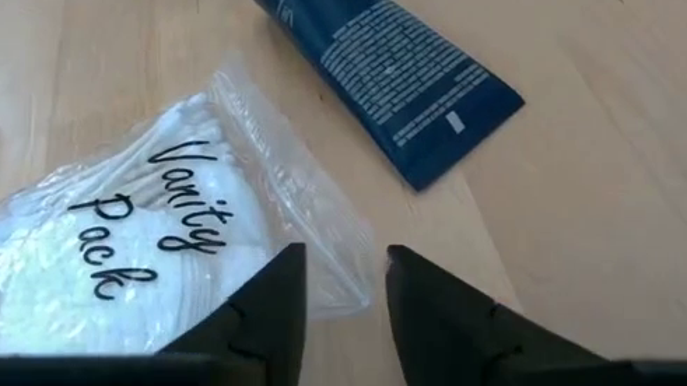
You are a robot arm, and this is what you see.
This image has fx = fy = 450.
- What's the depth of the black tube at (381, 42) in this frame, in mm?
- The black tube at (381, 42) sits about 143mm away.
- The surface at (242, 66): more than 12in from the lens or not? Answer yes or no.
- No
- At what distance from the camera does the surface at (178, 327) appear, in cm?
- I'd say 11.8cm.
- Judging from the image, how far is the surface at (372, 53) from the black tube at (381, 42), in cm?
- That's roughly 0.5cm.
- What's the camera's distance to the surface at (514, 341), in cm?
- 6.5cm.
